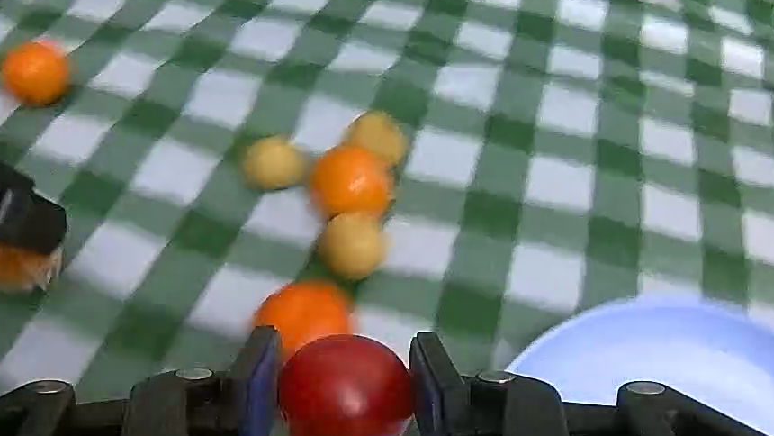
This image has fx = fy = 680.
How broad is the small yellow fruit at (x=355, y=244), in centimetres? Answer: 3 centimetres.
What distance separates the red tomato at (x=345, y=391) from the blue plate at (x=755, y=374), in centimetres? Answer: 22 centimetres.
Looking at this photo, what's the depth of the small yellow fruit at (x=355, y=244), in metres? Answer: 0.29 metres.
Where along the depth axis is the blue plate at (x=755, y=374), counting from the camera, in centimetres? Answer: 25 centimetres.
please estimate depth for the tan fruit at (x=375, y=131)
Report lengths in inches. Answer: 13 inches.
